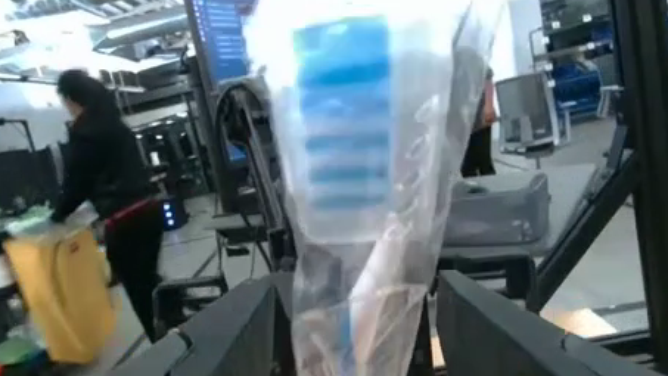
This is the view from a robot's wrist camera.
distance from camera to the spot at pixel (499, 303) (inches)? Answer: ~3.5 in.
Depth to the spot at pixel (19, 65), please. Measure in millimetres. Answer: ~5064 mm.
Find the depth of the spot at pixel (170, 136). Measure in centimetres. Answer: ~534.2 cm.
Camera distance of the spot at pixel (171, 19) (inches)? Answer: ~212.0 in.
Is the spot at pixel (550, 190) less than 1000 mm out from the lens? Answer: Yep.
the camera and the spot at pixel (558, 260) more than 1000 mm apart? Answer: Nope.
